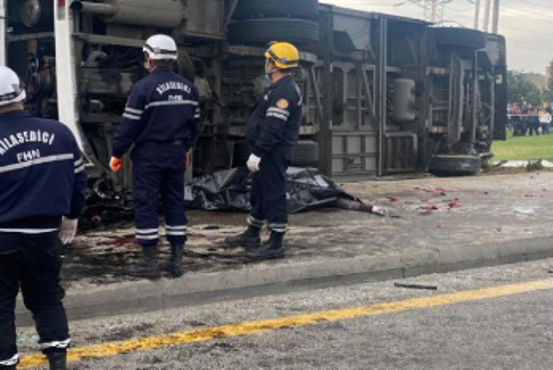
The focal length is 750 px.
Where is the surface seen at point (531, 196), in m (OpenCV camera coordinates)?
(3.31, 0.12, 10.23)

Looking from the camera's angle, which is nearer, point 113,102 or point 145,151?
point 145,151

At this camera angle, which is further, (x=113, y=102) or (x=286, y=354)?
(x=113, y=102)

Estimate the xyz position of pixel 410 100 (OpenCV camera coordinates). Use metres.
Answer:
(1.84, -1.17, 10.55)

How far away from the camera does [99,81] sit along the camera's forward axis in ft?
22.2

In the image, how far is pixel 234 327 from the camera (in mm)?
4671

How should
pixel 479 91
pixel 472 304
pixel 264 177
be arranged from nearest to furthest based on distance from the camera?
pixel 472 304
pixel 264 177
pixel 479 91

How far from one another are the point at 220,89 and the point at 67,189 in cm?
470

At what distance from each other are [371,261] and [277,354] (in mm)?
1958

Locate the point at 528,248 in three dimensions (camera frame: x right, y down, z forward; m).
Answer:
(2.16, 0.53, 6.82)

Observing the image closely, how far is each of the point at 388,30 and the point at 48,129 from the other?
24.9 ft

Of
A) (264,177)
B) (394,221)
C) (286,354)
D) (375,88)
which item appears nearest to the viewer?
(286,354)

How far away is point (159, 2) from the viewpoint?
7.09 m

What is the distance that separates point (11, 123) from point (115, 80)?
3.51 meters

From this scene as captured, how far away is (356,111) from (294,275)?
461 centimetres

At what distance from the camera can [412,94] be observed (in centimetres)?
1058

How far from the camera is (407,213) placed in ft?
27.9

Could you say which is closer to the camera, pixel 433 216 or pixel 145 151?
pixel 145 151

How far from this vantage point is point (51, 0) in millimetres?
6894

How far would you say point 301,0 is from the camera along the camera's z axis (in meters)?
8.23

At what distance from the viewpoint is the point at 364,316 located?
4.96 meters

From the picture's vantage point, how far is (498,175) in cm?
1336

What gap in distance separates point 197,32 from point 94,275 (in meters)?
3.26
